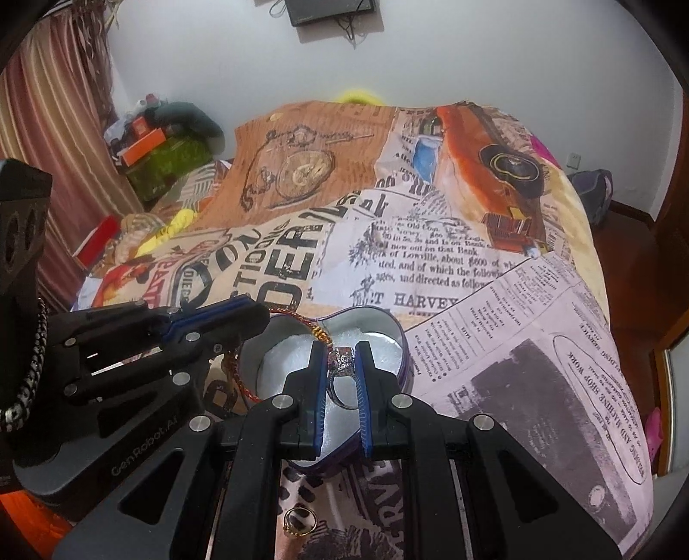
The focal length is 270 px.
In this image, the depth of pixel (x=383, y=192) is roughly 34 cm.
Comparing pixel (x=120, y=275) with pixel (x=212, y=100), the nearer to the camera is pixel (x=120, y=275).
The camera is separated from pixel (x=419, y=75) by 91 cm.
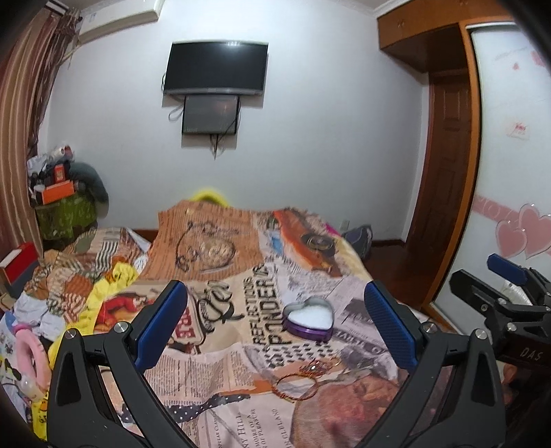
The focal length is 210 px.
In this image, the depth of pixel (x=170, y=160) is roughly 138 cm.
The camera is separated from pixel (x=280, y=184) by 164 cm.
